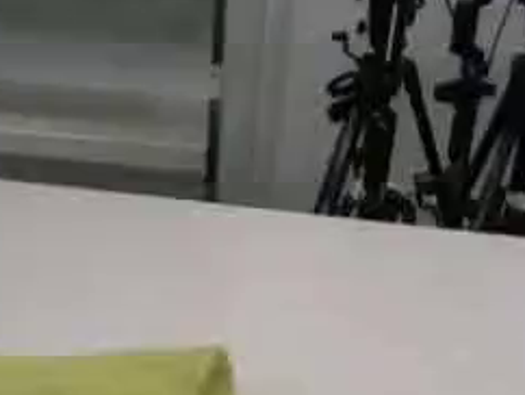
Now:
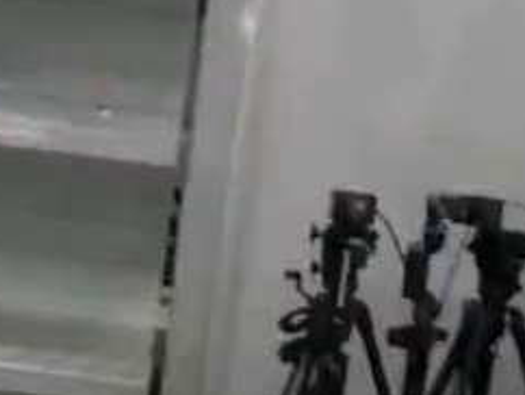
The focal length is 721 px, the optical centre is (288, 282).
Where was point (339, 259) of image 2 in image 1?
[387, 15]
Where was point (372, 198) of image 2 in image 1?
out of view
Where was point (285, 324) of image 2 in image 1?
[332, 88]
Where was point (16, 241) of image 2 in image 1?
[61, 18]
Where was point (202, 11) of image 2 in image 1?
out of view
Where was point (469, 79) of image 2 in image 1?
out of view
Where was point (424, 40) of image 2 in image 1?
out of view
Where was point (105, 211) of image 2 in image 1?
out of view
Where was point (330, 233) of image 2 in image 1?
out of view
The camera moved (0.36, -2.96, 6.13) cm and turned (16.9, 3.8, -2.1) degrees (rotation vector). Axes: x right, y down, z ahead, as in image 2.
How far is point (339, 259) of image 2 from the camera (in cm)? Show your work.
Same point in image 1: (387, 15)
Lens distortion: small
Corrected for the turn = (387, 15) rotated by (-16.9, -3.8, 2.1) degrees = (339, 243)
Shift in y = 243 - 259 = -16 px
Pixels from centre = 243 - 282 = -39 px
Depth = (focal length × move down - pixels from centre × move ahead) / shift = (721 × (-2.96) - (-39) × 6.13) / (-16) = (-2134.16 - (-239.07)) / (-16) = -1895.09 / (-16) = 118.4 cm
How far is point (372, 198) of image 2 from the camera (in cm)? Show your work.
Same point in image 1: out of view, so can't triangulate
Estimated depth ≈ 109.0 cm
